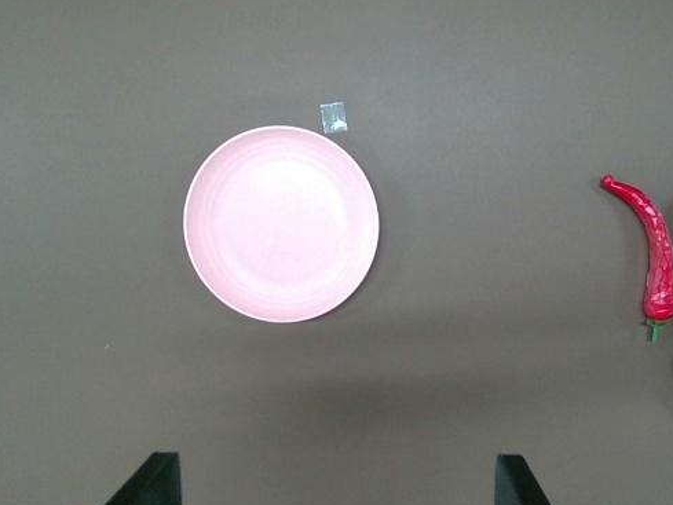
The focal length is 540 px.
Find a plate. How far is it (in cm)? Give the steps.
Pixel: (281, 207)
Edge pixels: (211, 154), (350, 293)
Apparent size = √((350 − 211)² + (293 − 154)²) = 197 px
Physical size ≈ 19.7 cm
Distance from the camera = focal length × physical size ÷ apparent size = 540 × 19.7 ÷ 197 = 54.0 cm
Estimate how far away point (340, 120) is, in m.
0.546
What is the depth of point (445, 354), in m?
0.569
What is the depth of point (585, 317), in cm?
56.1
